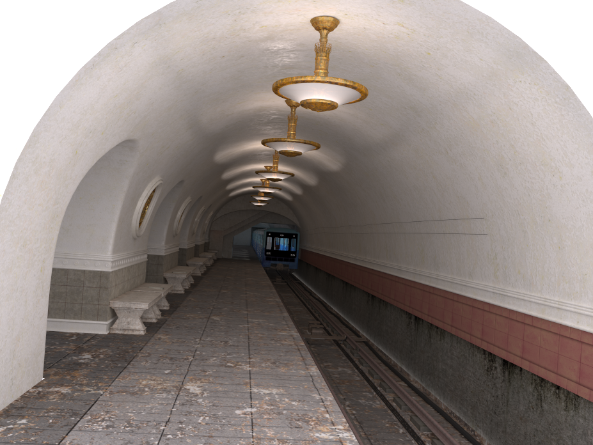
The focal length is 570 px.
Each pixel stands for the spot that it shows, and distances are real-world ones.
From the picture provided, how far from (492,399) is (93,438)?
5.68 m

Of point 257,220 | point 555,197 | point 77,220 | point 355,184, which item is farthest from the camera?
point 257,220

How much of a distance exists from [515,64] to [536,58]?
1.00 feet

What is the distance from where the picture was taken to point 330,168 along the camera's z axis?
1534 cm

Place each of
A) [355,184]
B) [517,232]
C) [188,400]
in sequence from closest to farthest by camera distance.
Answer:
[188,400]
[517,232]
[355,184]

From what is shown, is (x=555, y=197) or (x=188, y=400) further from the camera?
(x=555, y=197)

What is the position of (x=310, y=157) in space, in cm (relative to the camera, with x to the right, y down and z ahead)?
(38, -176, 1536)

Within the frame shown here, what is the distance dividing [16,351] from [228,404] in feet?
6.81

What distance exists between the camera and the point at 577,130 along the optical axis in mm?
5275

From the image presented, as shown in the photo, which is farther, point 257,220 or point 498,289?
point 257,220

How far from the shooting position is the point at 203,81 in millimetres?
7275

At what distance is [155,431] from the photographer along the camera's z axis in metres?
4.77

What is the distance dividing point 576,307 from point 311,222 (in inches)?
865

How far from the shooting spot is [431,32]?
5662 millimetres

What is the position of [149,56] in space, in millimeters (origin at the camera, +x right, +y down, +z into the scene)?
(-1418, -1599, 5459)

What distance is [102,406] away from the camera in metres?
5.32

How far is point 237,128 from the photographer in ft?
37.4

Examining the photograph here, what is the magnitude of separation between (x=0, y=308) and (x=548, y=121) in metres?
5.35

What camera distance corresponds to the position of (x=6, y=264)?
16.0 feet

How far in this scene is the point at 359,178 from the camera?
13.7m

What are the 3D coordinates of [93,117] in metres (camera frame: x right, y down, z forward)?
(-2.01, -1.04, 5.59)

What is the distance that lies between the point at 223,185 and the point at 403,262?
11115 mm

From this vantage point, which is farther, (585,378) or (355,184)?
(355,184)
